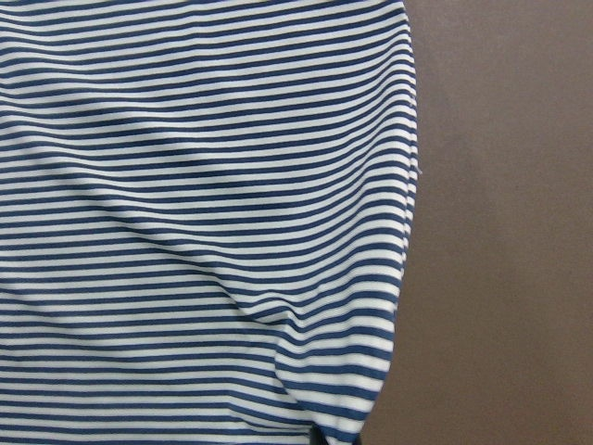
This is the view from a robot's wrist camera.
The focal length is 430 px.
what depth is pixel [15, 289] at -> ~213 mm
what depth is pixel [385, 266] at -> ~168 mm
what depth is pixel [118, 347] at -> ~204 mm
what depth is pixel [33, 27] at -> ~231 mm
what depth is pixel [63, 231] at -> ~218 mm
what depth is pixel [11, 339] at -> ~212 mm
